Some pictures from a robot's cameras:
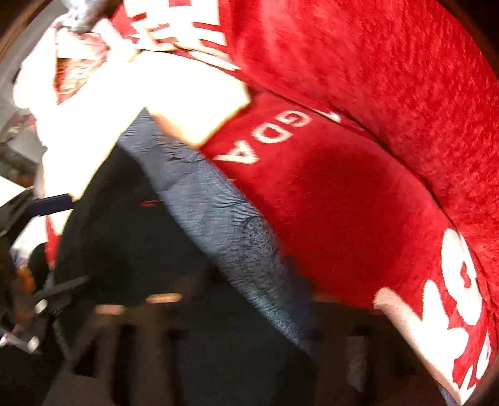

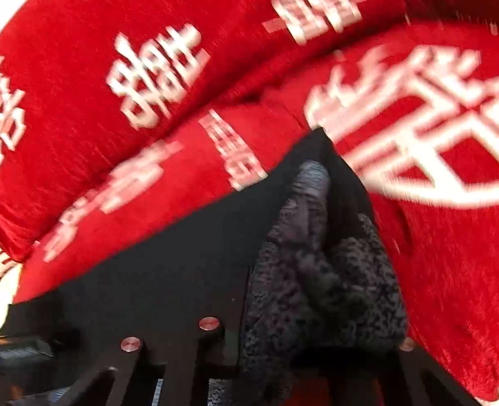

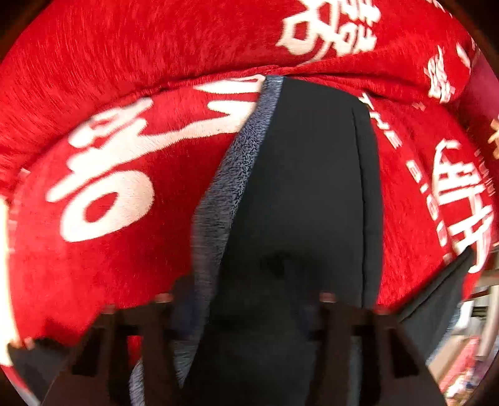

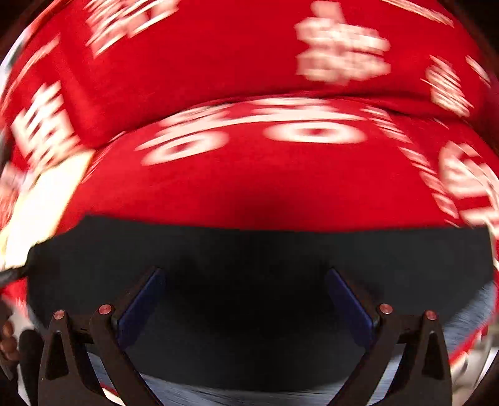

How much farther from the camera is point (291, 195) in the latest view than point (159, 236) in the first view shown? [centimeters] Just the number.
3.6
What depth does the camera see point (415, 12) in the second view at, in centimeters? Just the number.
35.6
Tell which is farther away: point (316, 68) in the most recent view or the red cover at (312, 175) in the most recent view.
point (316, 68) in the most recent view
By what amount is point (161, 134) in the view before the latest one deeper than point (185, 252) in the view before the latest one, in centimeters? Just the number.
4.7
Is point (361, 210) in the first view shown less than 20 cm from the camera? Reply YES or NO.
YES
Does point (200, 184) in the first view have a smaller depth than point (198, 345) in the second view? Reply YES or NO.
NO
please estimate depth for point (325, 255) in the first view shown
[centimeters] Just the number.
12.7
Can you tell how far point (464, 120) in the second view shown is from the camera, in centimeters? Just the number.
15.8
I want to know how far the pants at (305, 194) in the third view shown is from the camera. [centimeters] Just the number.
14.6
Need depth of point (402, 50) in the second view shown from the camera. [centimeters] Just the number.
27.2
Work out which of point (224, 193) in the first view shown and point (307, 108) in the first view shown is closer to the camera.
point (224, 193) in the first view shown
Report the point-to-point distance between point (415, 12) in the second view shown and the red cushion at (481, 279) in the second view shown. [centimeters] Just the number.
56.6
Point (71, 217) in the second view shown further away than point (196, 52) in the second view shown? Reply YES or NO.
YES
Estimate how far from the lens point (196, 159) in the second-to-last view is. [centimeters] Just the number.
17.4
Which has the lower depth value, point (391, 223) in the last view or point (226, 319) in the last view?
point (226, 319) in the last view
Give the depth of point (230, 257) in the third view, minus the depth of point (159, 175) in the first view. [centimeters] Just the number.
-2.8
